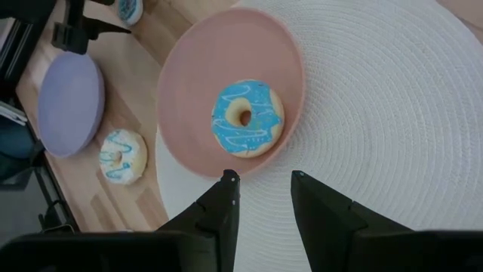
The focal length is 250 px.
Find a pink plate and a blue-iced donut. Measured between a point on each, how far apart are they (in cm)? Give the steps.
Pink plate: pixel (237, 47), depth ≈ 29.6 cm
Blue-iced donut: pixel (247, 140), depth ≈ 24.9 cm
Offset in the image plane ≈ 11.1 cm
Depth offset = 29.6 − 24.9 = 4.7 cm
Distance = √(offset in the image plane² + depth offset²) = √(11.1² + 4.7²) = 12.1 cm
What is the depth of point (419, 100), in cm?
21.2
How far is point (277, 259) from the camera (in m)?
0.259
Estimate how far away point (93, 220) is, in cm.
41.2
